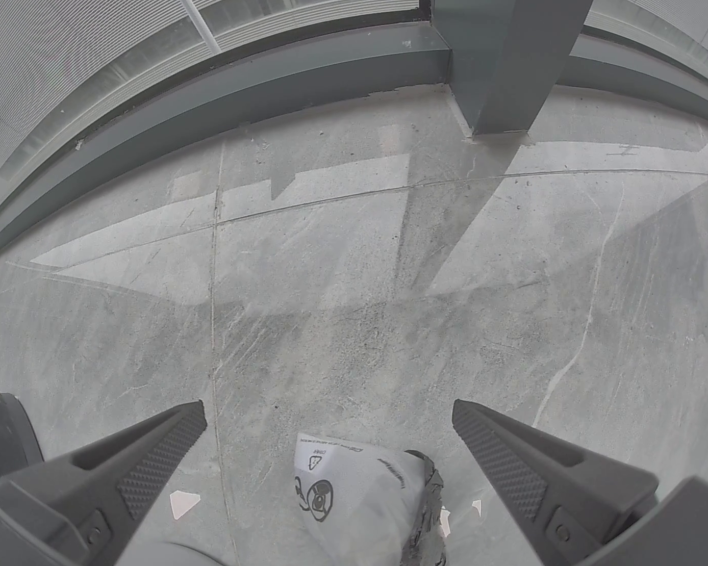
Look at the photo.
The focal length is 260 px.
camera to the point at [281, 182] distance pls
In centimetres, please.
From where the picture was taken, the point at [281, 182] is about 45.3 cm away.
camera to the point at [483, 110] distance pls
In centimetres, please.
From where the picture was taken, the point at [483, 110] is about 37.0 cm away.
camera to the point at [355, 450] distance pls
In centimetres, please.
From where the picture was taken, the point at [355, 450] is about 27.4 cm away.
